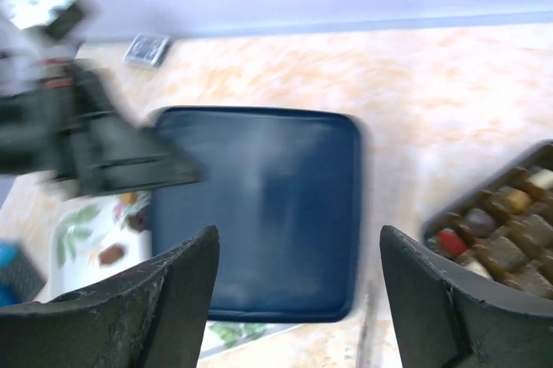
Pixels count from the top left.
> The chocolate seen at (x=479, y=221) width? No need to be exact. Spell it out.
three centimetres
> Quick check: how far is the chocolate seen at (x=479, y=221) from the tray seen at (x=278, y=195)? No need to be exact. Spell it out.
twenty-four centimetres
